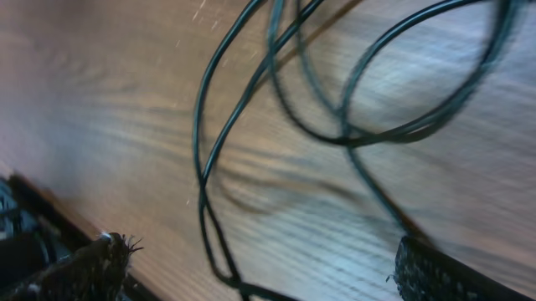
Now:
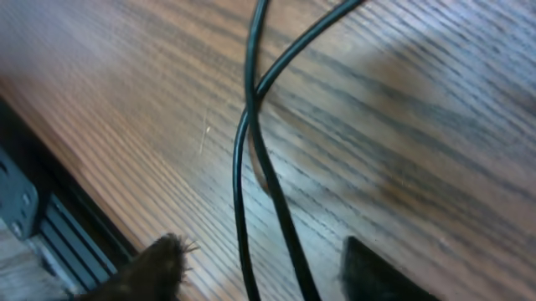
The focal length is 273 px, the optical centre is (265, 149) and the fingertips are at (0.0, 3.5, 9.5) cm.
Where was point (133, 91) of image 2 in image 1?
[141, 191]
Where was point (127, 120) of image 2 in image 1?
[141, 210]
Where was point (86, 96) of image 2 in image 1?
[115, 201]
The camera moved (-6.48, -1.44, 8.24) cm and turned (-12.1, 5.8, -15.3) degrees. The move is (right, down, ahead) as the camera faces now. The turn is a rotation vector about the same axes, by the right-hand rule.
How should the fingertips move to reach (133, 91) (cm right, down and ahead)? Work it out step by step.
Same point in image 1: (141, 191)
Lens distortion: small
Corrected for the turn = (141, 191) rotated by (12.1, -5.8, 15.3) degrees = (106, 94)
Shift in x = 106 − 133 = -27 px
Pixels from centre = 106 − 265 = -159 px
Depth = (focal length × move right − pixels from centre × move ahead) / shift = (273 × (-6.48) − (-159) × 8.24) / (-27) = (-1769.04 − (-1310.16)) / (-27) = -458.88 / (-27) = 17.0 cm
Right of the camera = (x − centre x) × depth / focal length = (133 − 265) × 17.0 / 273 = -8.2 cm
Down from the camera = (y − centre y) × depth / focal length = (91 − 149) × 17.0 / 273 = -3.6 cm
Offset = (right, down, depth) − fingertips = (-8.2, -3.6, 17.0) − (0.0, 3.5, 9.5) = (-8.2, -7.1, 7.5) cm
Between the fingers? no
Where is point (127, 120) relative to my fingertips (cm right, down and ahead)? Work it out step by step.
Same point in image 1: (141, 210)
Lens distortion: small
Corrected for the turn = (141, 210) rotated by (12.1, -5.8, 15.3) degrees = (103, 114)
Shift in x = 103 − 127 = -24 px
Pixels from centre = 103 − 265 = -162 px
Depth = (focal length × move right − pixels from centre × move ahead) / shift = (273 × (-6.48) − (-162) × 8.24) / (-24) = (-1769.04 − (-1334.88)) / (-24) = -434.16 / (-24) = 18.1 cm
Right of the camera = (x − centre x) × depth / focal length = (127 − 265) × 18.1 / 273 = -9.1 cm
Down from the camera = (y − centre y) × depth / focal length = (120 − 149) × 18.1 / 273 = -1.9 cm
Offset = (right, down, depth) − fingertips = (-9.1, -1.9, 18.1) − (0.0, 3.5, 9.5) = (-9.1, -5.4, 8.6) cm
Between the fingers? no
